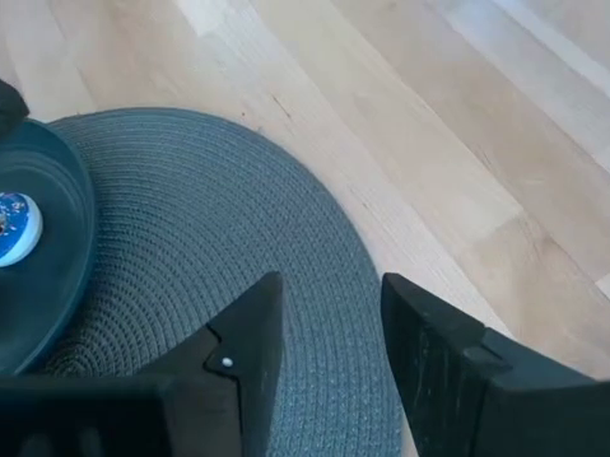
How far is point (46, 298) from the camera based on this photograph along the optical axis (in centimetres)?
24.9

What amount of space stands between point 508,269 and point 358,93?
14.0 cm

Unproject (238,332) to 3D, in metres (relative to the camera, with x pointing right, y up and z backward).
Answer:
(-0.011, -0.018, -0.071)

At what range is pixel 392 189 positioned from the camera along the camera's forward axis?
0.792 ft

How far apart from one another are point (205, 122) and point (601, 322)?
25.5cm

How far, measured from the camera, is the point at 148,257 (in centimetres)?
25.4

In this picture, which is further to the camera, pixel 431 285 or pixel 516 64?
pixel 516 64

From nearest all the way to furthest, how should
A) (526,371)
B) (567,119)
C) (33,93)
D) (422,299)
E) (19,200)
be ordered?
(526,371)
(422,299)
(567,119)
(19,200)
(33,93)

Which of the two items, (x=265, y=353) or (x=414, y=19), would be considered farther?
(x=414, y=19)

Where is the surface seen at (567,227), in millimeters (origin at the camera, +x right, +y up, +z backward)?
(137, 1, -217)

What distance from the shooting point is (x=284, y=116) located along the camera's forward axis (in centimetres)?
27.2

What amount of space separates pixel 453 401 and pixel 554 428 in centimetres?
2.3

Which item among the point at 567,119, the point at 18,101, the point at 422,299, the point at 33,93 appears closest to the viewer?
the point at 422,299

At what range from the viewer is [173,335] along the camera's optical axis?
0.234 m

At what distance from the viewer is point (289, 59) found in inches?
11.35

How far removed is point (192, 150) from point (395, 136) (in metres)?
0.132

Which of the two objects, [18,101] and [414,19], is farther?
[414,19]

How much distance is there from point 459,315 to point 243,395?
0.045m

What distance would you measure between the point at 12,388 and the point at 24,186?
11.94 inches

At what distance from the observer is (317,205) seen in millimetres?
245

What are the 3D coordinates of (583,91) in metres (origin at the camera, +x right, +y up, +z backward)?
(0.162, 0.080, -0.241)

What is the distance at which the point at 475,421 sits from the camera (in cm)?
6.2

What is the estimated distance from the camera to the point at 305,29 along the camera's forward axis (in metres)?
0.294
